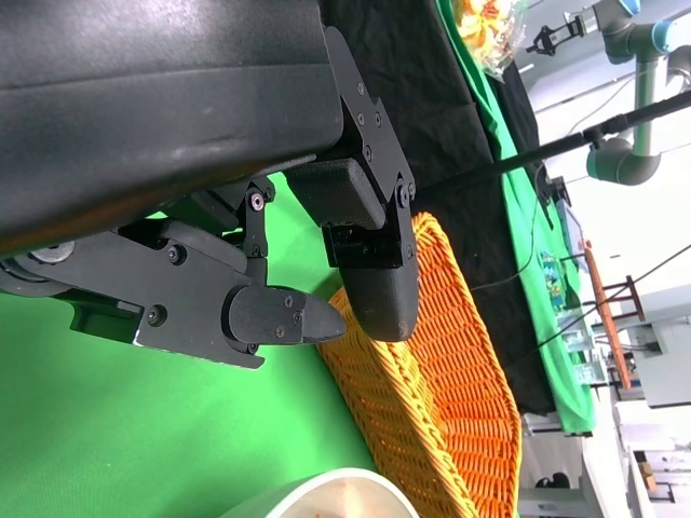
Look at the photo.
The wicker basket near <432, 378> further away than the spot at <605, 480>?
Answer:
no
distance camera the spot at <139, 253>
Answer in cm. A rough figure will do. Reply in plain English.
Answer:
Approximately 8 cm.
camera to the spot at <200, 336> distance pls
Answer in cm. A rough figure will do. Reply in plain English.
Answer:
Approximately 9 cm.
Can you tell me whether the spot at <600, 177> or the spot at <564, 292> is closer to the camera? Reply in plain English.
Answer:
The spot at <564, 292> sits closer.
